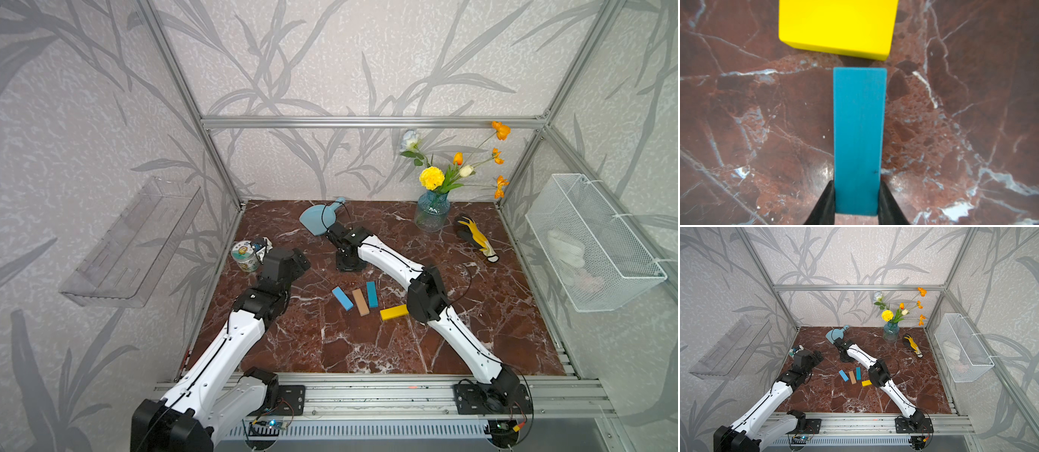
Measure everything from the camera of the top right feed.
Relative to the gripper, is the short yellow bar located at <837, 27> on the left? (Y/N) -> Y.
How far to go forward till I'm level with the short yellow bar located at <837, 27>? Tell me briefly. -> Still 1.3 centimetres.
